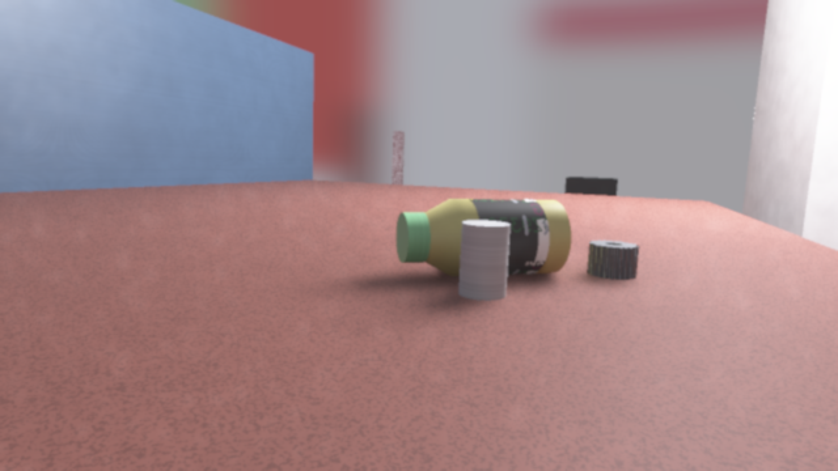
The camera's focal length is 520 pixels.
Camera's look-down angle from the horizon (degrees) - 8 deg
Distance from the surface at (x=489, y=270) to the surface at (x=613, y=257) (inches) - 4.1 inches
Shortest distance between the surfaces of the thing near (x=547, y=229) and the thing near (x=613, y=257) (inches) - 0.9 inches
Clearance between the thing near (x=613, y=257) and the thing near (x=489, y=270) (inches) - 3.3 inches
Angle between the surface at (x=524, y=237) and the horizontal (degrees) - 82 deg
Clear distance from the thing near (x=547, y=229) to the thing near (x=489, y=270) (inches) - 0.4 inches
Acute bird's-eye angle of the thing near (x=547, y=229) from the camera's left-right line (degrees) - 16 deg
